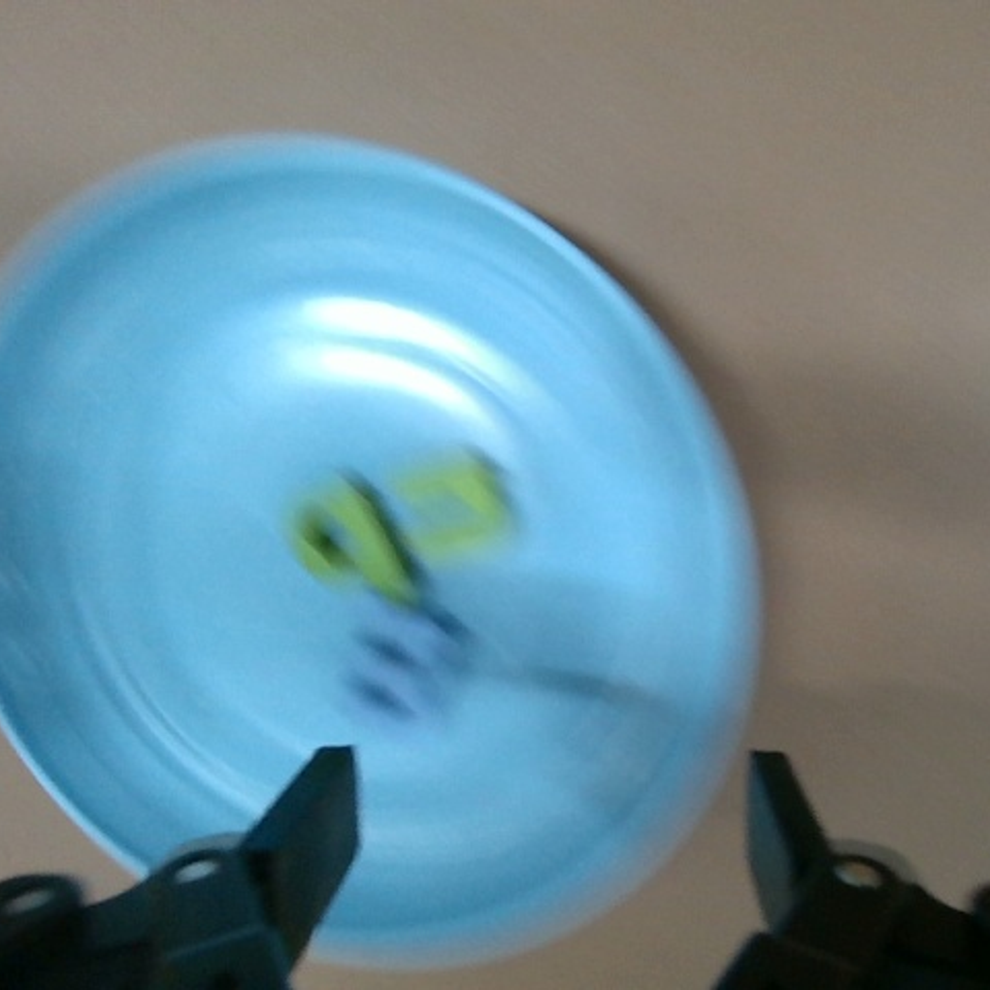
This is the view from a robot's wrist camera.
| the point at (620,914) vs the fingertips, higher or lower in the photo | Lower |
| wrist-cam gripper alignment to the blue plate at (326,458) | Left 58 millimetres, up 70 millimetres |
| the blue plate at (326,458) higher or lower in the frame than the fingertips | Higher |
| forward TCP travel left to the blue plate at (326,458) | 41 millimetres |
